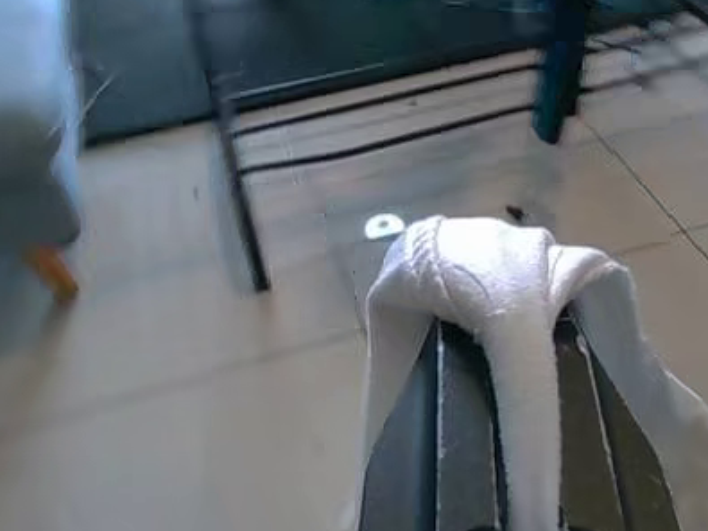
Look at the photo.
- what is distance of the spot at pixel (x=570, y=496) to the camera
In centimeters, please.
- 6.9 cm.
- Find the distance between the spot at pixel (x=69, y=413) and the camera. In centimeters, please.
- 98.6 cm.
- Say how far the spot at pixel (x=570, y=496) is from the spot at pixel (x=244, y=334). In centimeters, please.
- 99.4 cm.
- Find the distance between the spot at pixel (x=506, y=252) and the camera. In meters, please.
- 0.086 m.
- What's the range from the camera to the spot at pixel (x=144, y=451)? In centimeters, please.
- 94.5 cm.
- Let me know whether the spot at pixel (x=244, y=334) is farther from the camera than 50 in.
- No.
